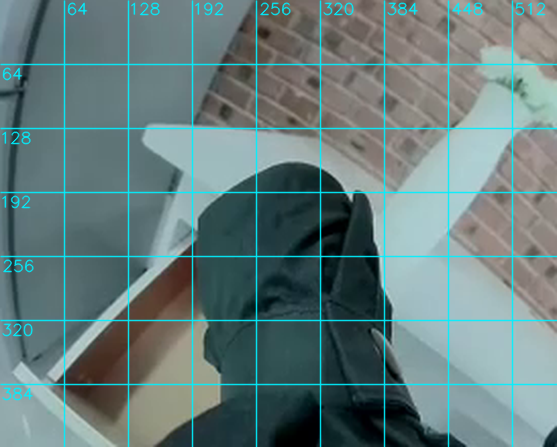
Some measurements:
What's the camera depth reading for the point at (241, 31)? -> around 81.2 cm
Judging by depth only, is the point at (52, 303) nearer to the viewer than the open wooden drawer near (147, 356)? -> no
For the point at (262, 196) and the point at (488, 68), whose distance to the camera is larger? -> the point at (488, 68)
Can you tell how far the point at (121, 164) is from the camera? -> around 67.7 cm
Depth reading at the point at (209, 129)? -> around 37.2 cm
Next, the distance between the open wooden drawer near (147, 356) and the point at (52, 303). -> around 47.5 cm
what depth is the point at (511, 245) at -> around 69.5 cm
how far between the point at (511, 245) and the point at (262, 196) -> around 83.6 cm
